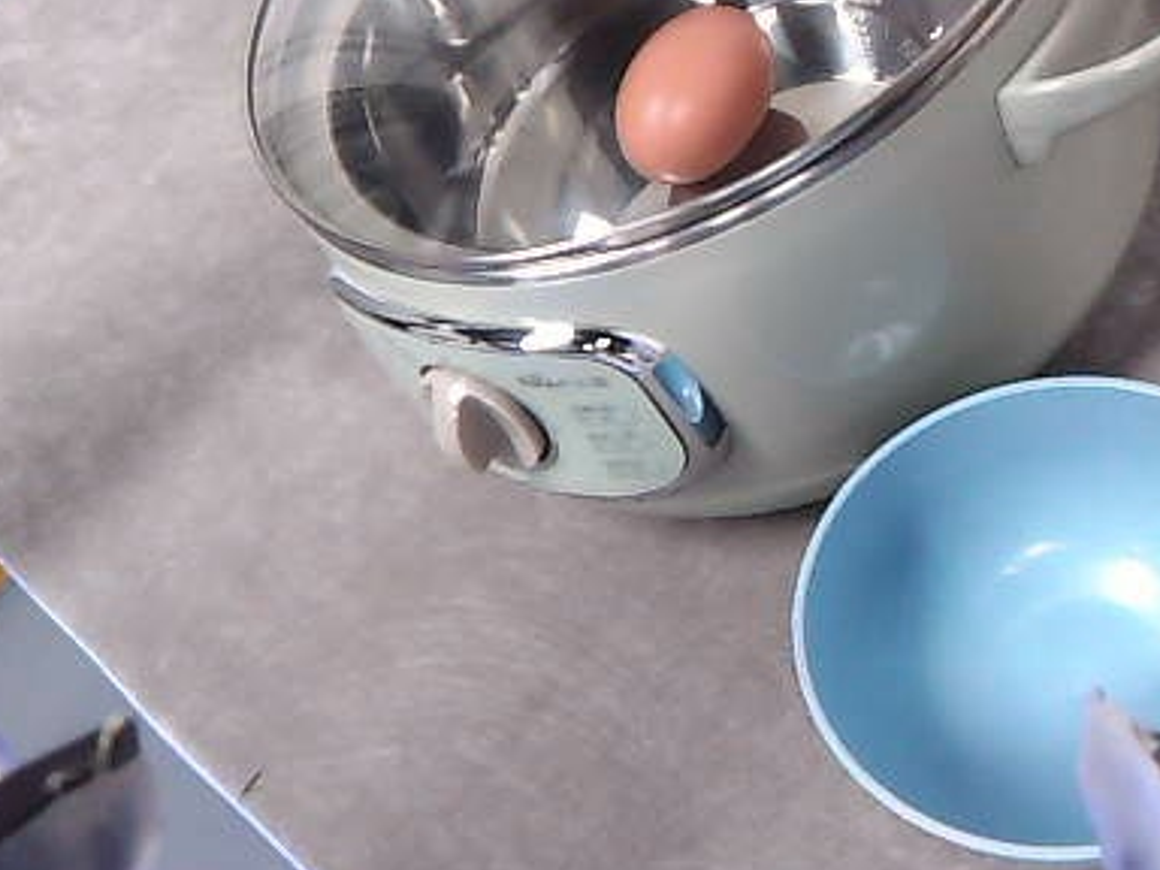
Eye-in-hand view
Scanning the image like a line of Arabic text, which would you come to first, the lid or the brown egg at <699, 83>? -> The brown egg
If a cursor that belongs on the lid sat on the brown egg at <699, 83> instead, which way would it be off, left or right? -> Right
